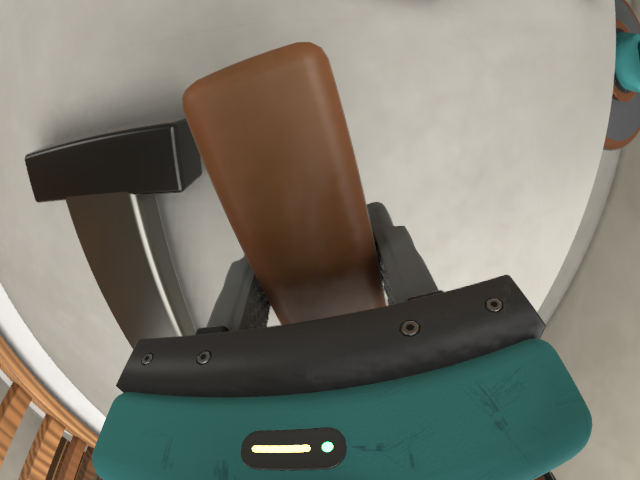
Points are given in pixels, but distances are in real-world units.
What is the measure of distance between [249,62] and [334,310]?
0.097 m

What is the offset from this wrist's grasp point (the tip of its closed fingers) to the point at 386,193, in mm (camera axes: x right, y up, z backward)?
(65, 41, -116)

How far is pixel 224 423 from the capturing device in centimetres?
4.5

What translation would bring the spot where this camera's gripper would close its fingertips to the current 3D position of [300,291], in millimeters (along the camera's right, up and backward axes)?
(-8, -25, 43)

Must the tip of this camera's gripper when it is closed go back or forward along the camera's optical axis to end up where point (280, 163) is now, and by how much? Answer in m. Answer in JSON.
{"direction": "back", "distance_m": 0.069}

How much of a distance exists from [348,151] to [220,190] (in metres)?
0.044

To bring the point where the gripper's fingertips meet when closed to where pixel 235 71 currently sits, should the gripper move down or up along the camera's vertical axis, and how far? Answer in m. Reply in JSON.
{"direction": "up", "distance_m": 0.045}

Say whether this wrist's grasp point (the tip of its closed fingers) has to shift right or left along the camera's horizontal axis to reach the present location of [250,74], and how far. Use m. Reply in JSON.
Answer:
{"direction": "left", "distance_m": 0.020}

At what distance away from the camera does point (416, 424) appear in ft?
0.125

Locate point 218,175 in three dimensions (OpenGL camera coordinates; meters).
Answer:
(-0.033, 0.021, -0.086)

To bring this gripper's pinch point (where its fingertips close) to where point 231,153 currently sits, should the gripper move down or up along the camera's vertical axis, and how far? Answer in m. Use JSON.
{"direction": "up", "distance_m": 0.022}

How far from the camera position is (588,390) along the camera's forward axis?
1039mm

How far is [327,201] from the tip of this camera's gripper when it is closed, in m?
0.063

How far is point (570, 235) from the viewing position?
0.971 ft

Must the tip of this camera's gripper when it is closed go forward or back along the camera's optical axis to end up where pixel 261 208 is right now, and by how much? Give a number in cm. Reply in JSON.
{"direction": "back", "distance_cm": 6.1}

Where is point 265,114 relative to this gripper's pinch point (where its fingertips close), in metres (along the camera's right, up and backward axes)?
(-0.016, 0.032, 0.077)

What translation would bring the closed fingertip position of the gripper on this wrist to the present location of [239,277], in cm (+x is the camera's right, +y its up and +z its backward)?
(-3.3, -2.0, 4.0)

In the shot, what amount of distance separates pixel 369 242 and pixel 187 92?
0.266 ft

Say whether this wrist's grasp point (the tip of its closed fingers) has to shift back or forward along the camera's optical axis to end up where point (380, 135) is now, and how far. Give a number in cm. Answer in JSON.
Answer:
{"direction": "forward", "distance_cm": 8.6}

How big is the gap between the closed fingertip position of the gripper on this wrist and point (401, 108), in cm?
15.3
